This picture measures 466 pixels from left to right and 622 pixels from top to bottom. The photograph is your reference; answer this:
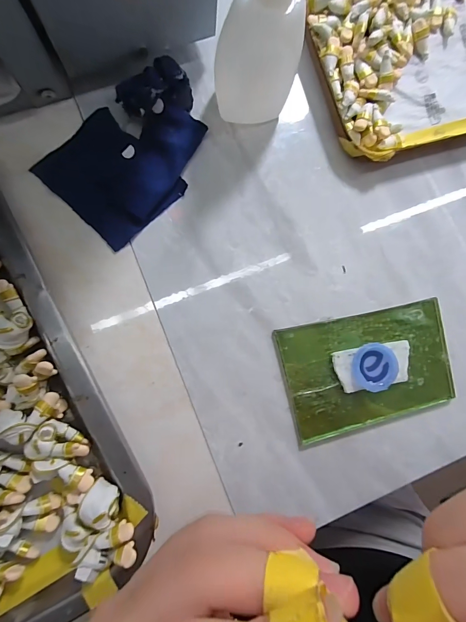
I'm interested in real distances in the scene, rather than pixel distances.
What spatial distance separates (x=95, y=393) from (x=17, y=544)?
8.8 cm

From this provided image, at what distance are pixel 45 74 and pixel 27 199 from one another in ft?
0.216

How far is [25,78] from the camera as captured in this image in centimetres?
16.3

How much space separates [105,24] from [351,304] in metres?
0.198

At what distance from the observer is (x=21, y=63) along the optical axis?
0.155m

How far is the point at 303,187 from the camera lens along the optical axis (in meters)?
0.198

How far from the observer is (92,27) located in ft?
0.501

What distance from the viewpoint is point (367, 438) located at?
0.193 m

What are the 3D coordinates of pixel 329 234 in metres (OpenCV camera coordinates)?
(0.061, -0.048, 0.198)

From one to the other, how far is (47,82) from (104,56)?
3.4 centimetres

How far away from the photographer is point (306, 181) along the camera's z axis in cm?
19.8

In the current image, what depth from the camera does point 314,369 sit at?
188 mm

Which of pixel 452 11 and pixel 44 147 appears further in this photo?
pixel 452 11

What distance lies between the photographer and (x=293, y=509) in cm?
18.7

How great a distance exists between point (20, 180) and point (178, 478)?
186 millimetres

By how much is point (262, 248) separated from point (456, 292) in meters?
0.131

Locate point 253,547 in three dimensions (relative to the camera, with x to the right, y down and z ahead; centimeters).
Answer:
(0.7, 7.7, 10.3)

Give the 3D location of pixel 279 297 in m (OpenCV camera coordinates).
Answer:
(0.028, -0.008, 0.193)

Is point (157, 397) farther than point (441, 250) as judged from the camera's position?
No

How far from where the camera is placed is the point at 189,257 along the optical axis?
18.8cm

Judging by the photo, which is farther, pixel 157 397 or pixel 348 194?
pixel 348 194
